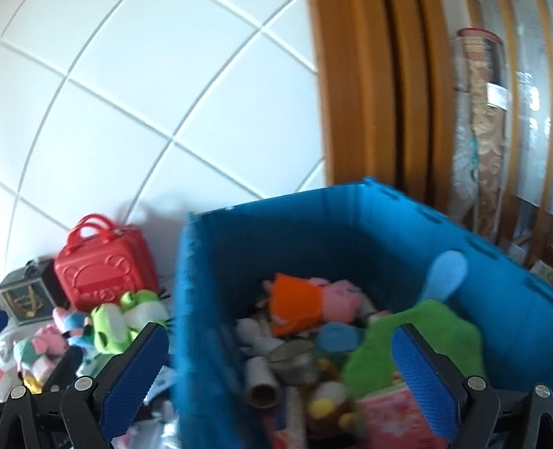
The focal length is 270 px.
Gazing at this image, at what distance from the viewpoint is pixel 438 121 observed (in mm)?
759

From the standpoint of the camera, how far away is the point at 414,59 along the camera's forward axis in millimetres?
650

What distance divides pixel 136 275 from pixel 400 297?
65.3cm

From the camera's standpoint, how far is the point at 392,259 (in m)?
0.513

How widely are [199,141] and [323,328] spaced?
0.613 metres

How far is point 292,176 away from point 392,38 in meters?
0.570

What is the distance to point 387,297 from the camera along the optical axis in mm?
537

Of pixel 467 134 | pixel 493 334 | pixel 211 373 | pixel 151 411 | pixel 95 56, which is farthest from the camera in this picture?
pixel 467 134

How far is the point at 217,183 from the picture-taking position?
81.5 centimetres

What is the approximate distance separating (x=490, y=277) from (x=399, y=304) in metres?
0.238

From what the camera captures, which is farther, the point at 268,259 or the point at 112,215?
the point at 112,215

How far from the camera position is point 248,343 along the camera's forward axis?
0.482 meters

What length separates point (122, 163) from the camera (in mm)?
707

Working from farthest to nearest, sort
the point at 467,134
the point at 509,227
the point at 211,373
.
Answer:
the point at 509,227
the point at 467,134
the point at 211,373

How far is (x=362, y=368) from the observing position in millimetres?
302

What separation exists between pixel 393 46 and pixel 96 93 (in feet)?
2.911

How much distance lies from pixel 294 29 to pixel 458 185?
79.3cm

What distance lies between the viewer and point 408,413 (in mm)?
212

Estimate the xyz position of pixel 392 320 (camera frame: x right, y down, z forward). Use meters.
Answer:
(0.158, 0.129, 0.331)

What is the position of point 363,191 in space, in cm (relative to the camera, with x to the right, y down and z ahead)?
(19.4, -7.6, 59.0)

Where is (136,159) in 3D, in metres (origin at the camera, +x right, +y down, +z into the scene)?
(-0.413, -0.199, 0.716)

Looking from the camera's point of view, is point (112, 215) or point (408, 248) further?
point (112, 215)

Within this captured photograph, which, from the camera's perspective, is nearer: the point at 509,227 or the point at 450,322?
the point at 450,322
